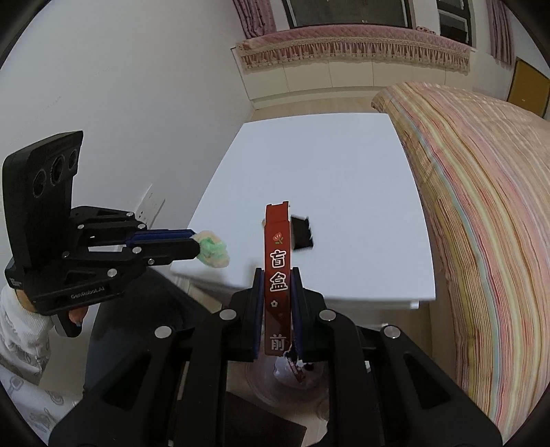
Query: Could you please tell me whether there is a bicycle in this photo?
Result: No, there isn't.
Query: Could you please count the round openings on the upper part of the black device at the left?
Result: There are three.
Query: Estimate the camera's range to the flattened red box at pixel [277, 261]. Round it. Don't use digits.
Result: twelve centimetres
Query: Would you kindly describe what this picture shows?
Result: A gripper holds a narrow dark red item with pale characters over a white tabletop, while another black device reaches in from the left and a striped fabric surface lies on the right.
Query: Calculate the distance from the surface at [181, 126] to the flattened red box at pixel [277, 261]. Round it. Don't use digits.
Result: ninety-three centimetres
Query: How far is the surface at [181, 126] from me, looking through this camera? Round it. Don't use digits.
Result: eighty-one centimetres
Query: I'd like the distance from the camera to the surface at [143, 348]. Round it. Don't use digits.
Result: five centimetres
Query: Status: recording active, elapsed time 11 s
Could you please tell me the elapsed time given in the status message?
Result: It is 11 s.
